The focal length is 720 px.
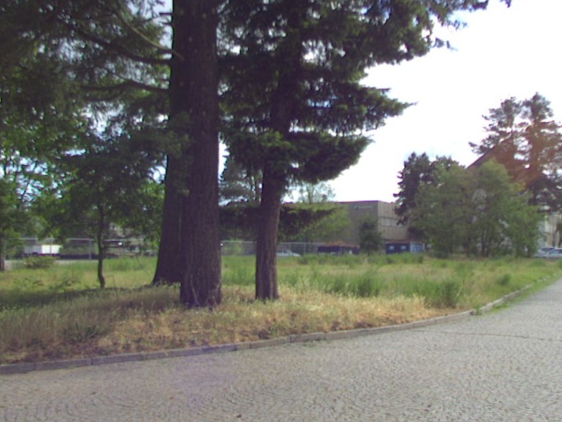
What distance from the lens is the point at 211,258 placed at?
524 inches

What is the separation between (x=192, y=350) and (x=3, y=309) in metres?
5.90

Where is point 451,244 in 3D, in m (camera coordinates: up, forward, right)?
(-3.26, 72.64, 17.12)

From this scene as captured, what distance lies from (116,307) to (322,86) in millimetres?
5891

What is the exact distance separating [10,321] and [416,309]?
8644mm

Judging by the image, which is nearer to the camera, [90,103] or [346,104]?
[346,104]

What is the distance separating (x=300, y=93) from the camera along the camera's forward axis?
14.6 meters

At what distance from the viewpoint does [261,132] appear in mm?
13378

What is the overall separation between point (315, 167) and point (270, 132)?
132 cm

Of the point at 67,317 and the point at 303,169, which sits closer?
the point at 67,317

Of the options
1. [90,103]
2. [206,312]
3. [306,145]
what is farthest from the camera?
[90,103]

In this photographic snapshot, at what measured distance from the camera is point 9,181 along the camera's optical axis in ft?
104

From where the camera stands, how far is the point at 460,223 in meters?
72.1

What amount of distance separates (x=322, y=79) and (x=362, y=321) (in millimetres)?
4919

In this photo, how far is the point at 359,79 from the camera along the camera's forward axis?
16.2m

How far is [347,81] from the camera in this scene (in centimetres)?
1460

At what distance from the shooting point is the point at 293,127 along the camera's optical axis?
15264mm

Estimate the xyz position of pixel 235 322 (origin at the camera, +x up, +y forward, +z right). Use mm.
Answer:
(-1866, 12399, -792)

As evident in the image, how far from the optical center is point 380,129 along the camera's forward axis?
14.9m

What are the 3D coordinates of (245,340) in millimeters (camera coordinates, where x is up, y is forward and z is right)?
(-2104, 11968, -594)

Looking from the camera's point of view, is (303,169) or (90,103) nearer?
(303,169)

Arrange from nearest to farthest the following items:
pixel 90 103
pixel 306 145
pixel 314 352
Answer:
pixel 314 352 < pixel 306 145 < pixel 90 103

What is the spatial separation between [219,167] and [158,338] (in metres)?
3.55
